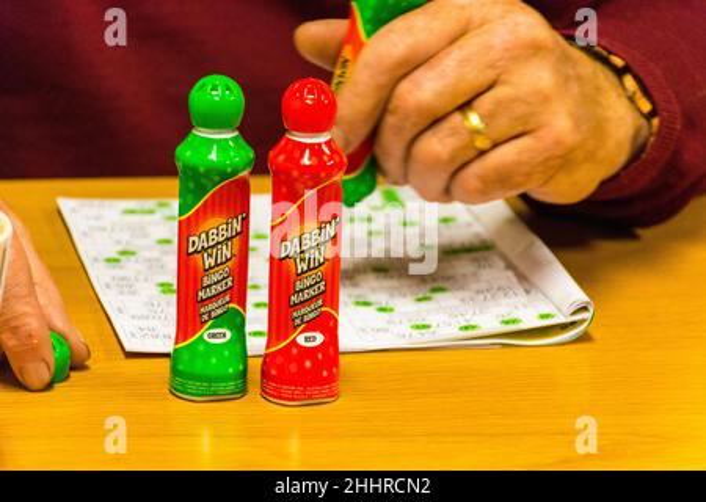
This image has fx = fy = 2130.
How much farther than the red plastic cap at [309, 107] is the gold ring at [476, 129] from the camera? The extra depth of the gold ring at [476, 129] over the red plastic cap at [309, 107] is 148 millimeters.
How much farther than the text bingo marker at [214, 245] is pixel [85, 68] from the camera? The extra depth of pixel [85, 68] over the text bingo marker at [214, 245] is 388 millimeters.
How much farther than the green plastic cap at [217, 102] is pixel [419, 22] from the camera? The extra depth of pixel [419, 22] over the green plastic cap at [217, 102] is 144 millimeters.
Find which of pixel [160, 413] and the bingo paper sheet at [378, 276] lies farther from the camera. In terms of distance to the camera, between pixel [160, 413] and the bingo paper sheet at [378, 276] the larger belongs to the bingo paper sheet at [378, 276].
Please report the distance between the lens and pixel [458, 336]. Pixel [458, 336] sits 994 millimeters from the camera.
